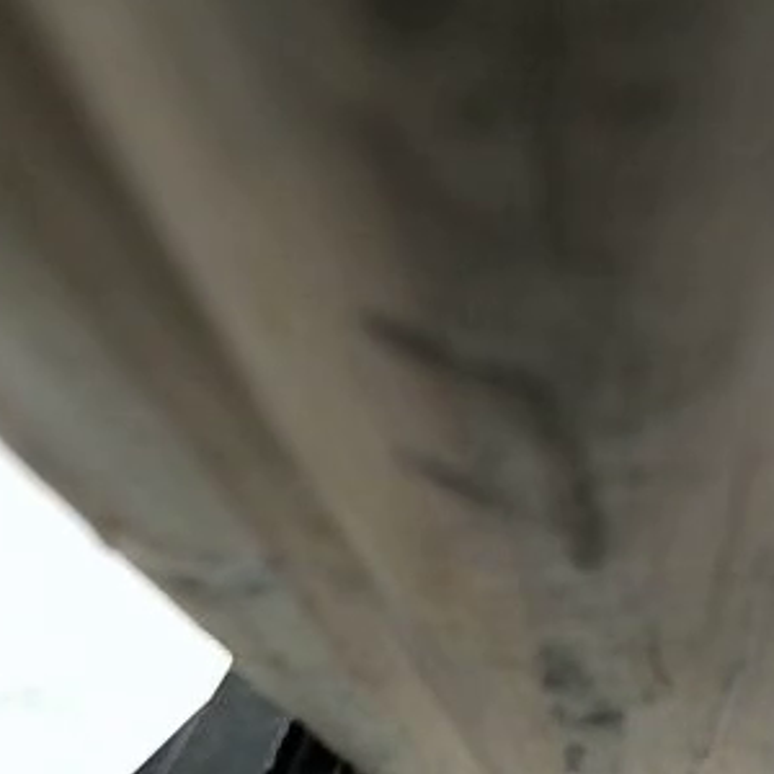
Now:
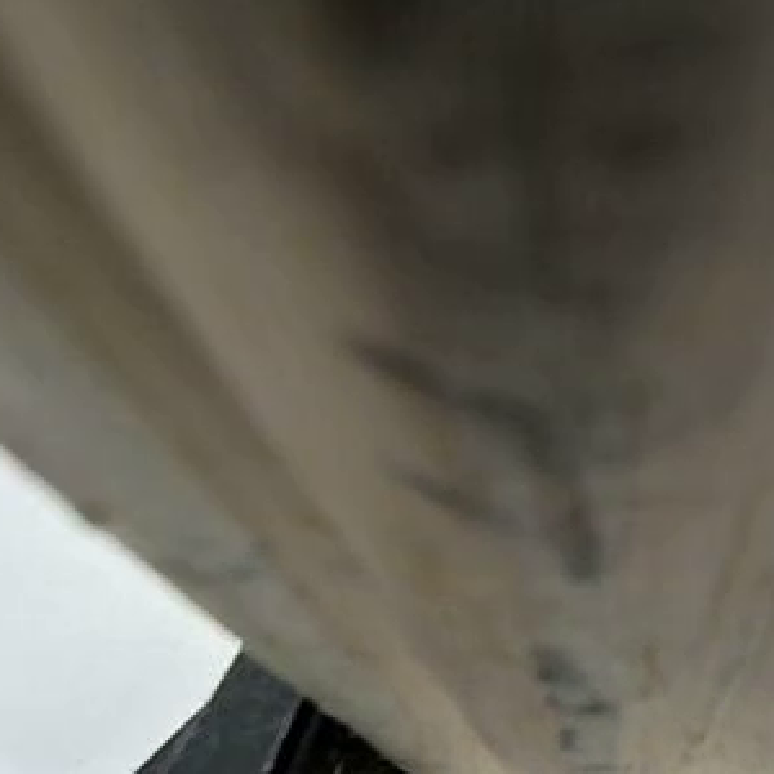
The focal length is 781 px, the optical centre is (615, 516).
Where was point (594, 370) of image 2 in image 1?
moved
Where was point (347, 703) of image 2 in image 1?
on the gripper
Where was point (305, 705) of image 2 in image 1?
on the gripper
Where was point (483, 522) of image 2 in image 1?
moved
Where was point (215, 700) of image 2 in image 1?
on the gripper
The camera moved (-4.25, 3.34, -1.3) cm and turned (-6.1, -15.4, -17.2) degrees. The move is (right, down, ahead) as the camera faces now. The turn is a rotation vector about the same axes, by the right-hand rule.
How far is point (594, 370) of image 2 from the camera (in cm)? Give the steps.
Same point in image 1: it moved, so can't triangulate
Estimated depth ~ 3.7 cm
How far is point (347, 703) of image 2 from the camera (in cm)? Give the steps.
Same point in image 1: it moves with the camera, so can't triangulate
Estimated depth ~ 6.3 cm
